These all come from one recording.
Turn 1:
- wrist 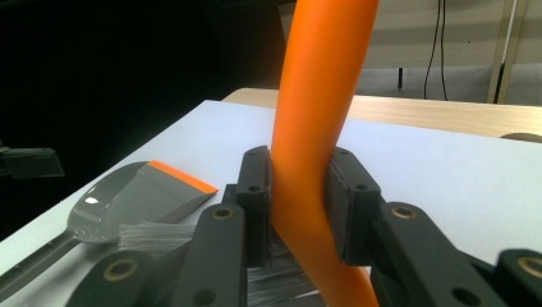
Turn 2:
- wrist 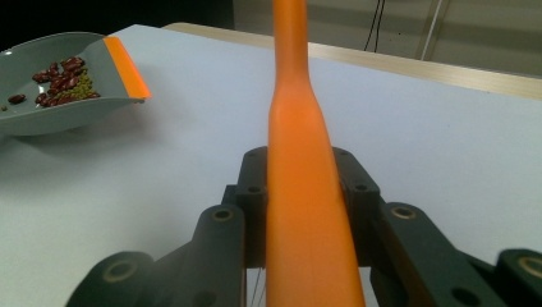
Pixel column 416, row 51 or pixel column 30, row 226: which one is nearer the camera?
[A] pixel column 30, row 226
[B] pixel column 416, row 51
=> A
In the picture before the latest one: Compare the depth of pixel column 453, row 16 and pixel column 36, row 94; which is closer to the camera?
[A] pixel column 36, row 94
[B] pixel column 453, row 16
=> A
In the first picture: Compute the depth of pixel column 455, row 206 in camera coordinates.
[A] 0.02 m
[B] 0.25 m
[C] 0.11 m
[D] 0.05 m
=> B
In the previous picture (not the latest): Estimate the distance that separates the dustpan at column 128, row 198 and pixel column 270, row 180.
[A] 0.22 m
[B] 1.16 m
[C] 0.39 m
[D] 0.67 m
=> C
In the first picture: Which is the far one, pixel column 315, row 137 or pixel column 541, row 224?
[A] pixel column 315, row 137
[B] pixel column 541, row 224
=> B
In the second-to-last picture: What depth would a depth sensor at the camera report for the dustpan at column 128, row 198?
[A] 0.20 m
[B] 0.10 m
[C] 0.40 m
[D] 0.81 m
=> C
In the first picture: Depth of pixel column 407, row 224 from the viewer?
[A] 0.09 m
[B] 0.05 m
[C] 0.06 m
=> C
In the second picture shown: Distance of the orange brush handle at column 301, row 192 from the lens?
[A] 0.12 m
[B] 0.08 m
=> B
